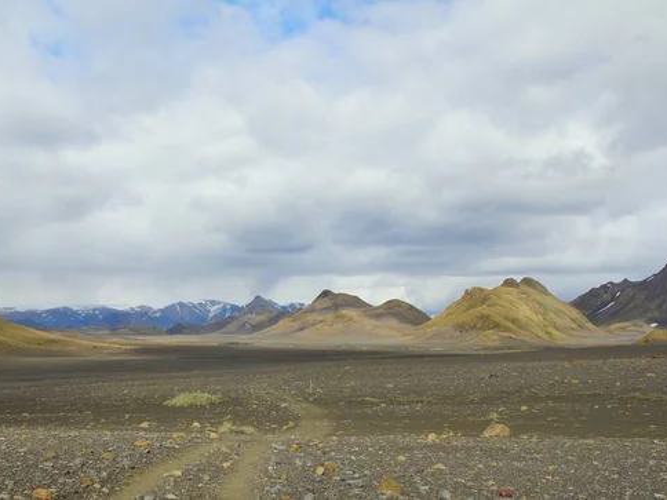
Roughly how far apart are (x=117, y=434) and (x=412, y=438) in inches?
384

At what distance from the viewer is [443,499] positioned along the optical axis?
42.5ft

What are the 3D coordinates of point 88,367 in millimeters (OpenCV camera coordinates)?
(-29648, 14214, 78959)

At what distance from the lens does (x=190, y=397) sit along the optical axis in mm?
36309

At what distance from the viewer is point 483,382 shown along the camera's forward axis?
4367 cm

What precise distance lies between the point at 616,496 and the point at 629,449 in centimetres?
614

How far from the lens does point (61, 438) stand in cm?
1929

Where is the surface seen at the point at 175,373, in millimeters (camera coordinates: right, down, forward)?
(-15409, 12122, 63815)

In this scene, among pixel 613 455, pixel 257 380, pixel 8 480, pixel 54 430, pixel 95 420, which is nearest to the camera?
pixel 8 480

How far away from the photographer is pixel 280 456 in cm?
1722

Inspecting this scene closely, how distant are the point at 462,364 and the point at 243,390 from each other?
93.6 ft

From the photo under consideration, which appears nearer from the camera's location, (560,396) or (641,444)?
(641,444)

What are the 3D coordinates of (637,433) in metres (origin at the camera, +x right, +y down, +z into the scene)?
(11.18, 6.76, 24.51)

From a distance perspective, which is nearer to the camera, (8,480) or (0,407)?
(8,480)

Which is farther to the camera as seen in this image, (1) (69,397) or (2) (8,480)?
(1) (69,397)

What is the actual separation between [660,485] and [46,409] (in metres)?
30.9

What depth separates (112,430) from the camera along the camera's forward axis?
25.8 m

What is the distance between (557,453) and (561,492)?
4679 mm

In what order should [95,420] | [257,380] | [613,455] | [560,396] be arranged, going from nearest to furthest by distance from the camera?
[613,455] < [95,420] < [560,396] < [257,380]

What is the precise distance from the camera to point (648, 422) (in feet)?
89.1

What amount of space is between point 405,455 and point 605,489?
5.14 metres

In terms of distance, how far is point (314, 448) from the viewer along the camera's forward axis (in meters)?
18.7

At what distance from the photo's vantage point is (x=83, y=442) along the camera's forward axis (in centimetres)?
1822
